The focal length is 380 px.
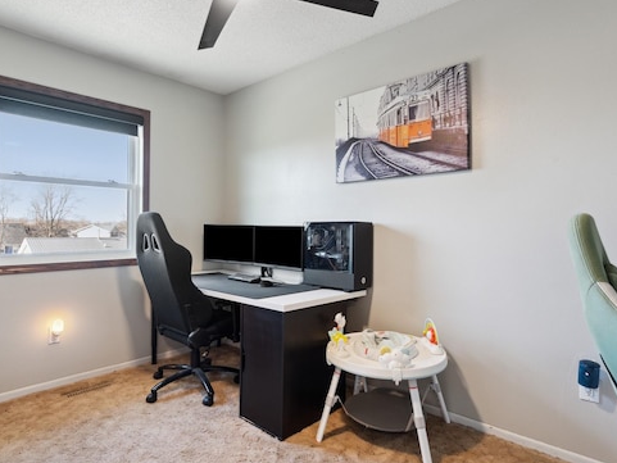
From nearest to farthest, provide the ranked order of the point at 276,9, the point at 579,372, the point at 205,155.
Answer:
the point at 579,372 → the point at 276,9 → the point at 205,155

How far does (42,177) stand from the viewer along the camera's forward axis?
2.57 meters

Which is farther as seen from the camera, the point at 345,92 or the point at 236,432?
the point at 345,92

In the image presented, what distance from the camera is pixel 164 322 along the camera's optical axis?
8.51 feet

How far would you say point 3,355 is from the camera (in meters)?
2.32

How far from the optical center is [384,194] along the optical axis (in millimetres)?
2528

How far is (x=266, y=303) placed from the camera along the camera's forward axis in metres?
2.06

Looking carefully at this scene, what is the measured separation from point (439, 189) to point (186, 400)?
81.4 inches

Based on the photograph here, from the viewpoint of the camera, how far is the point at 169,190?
10.6ft

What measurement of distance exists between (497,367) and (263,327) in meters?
1.27

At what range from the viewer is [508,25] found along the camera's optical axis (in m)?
2.05

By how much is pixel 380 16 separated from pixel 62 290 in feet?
9.24

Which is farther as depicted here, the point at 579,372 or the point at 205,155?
the point at 205,155

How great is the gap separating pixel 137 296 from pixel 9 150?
1390 millimetres

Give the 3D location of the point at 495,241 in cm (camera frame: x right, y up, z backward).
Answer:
(99, -5, -209)

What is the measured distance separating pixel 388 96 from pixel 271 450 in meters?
2.16

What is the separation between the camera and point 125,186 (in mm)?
3020

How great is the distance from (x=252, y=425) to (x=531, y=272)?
170 cm

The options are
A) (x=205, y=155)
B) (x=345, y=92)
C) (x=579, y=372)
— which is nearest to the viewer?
(x=579, y=372)

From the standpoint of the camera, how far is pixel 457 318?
2229 mm

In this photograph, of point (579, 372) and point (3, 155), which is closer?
point (579, 372)

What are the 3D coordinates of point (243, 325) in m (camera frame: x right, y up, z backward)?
(-0.39, -0.55, -2.21)

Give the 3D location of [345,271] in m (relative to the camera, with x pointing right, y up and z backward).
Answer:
(0.23, -0.26, -2.47)
